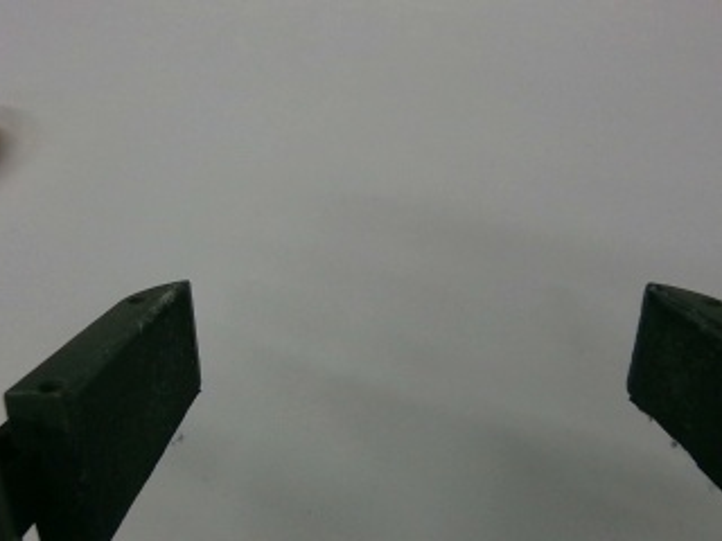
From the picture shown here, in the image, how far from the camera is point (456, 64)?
8.70 inches

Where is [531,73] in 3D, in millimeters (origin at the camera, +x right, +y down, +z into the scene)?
(76, -88, 215)

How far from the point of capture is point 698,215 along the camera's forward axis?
16.2 cm

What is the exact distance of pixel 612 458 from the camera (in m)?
0.116

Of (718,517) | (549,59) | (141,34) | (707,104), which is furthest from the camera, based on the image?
(141,34)

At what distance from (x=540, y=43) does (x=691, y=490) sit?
7.81 inches

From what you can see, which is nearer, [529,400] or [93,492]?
[93,492]

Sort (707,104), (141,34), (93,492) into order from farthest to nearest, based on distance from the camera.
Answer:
(141,34) → (707,104) → (93,492)

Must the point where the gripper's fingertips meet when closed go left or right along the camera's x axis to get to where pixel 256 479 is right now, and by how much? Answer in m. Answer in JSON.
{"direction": "left", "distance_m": 0.035}

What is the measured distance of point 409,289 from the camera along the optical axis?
14.7cm

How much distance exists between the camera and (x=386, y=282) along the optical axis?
0.488 ft

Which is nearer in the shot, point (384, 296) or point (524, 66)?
point (384, 296)

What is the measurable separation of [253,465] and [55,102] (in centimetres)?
18.4

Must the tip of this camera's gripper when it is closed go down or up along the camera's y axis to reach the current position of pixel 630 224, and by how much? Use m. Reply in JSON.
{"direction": "up", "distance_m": 0.022}

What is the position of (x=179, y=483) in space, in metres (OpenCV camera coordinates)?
(-0.043, 0.050, 0.115)

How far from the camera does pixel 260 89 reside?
21.2 centimetres

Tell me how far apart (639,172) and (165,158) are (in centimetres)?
17.5

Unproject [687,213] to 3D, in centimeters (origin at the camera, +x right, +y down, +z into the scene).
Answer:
(11.0, -1.9, 16.3)

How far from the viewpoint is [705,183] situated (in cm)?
17.1

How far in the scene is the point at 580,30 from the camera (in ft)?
0.777

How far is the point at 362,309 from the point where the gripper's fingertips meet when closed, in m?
0.033

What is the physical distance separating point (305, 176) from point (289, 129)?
2.9cm

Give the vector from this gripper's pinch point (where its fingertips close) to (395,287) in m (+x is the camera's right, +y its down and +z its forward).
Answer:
(0.000, -0.001, 0.035)

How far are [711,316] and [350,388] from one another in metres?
0.082

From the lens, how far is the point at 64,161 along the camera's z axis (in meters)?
0.187

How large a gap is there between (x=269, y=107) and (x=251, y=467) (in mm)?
145

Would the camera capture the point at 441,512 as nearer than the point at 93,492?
No
